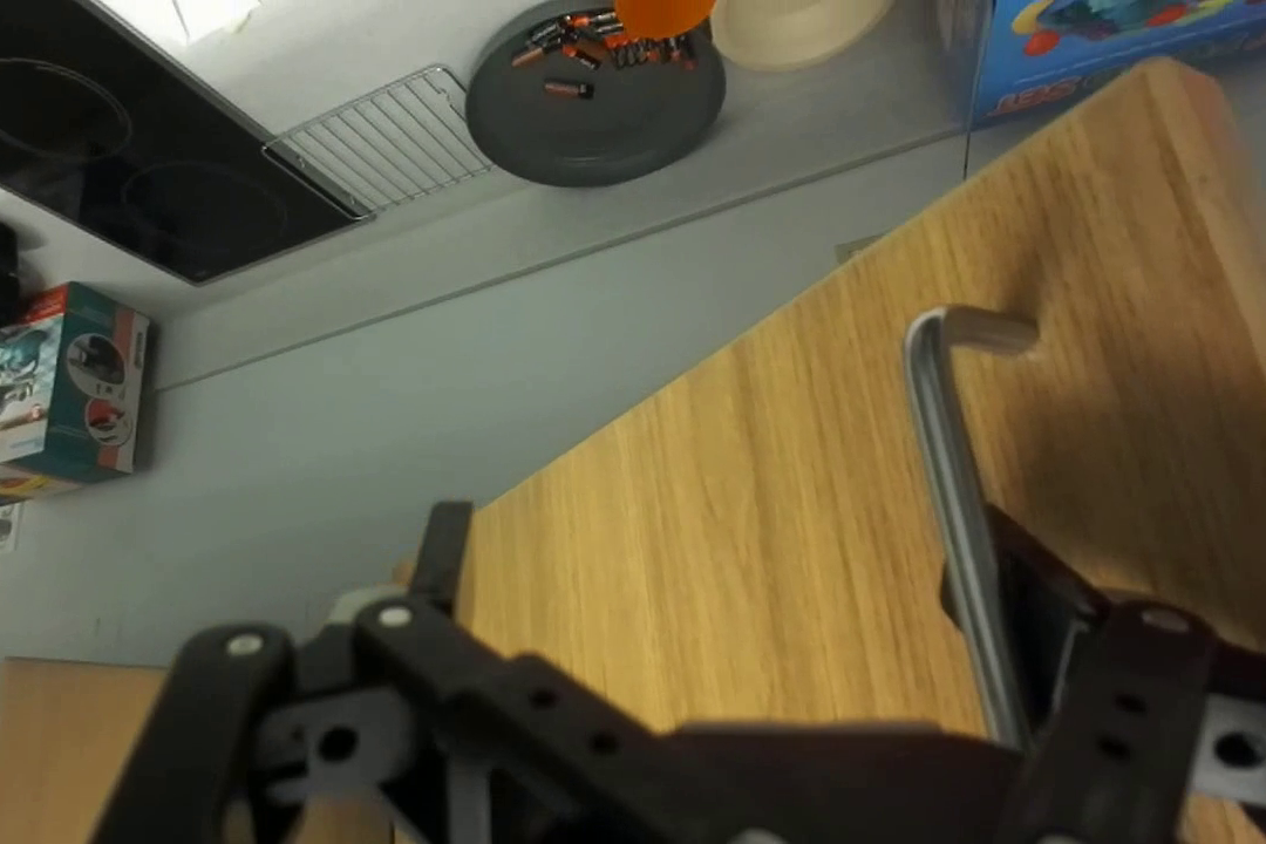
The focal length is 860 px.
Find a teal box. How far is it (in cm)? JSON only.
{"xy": [31, 397], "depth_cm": 111.2}
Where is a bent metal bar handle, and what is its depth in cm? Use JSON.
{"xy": [957, 503], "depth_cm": 14.5}
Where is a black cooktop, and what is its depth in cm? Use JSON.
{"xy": [72, 128], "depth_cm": 89.4}
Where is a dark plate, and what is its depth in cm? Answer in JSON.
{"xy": [594, 117], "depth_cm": 90.2}
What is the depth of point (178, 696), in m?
0.099
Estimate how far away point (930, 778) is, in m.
0.088
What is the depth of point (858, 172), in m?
0.860
